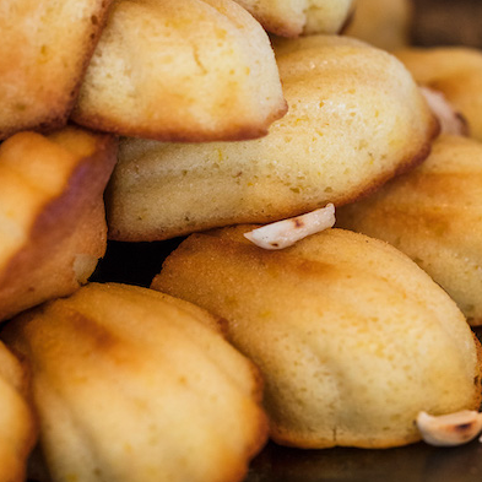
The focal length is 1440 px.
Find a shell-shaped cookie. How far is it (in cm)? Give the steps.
Pixel: (334, 332)
Edge pixels: (172, 254), (476, 404)
Apparent size = sqrt((476 - 172)**2 + (404 - 254)**2) = 339 px
Physical size ~ 6.3 cm
Distance = focal length * physical size / apparent size = 1440 * 6.3 / 339 = 26.8 cm
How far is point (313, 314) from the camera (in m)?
0.266
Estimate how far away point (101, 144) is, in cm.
26.3
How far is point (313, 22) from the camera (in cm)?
30.6
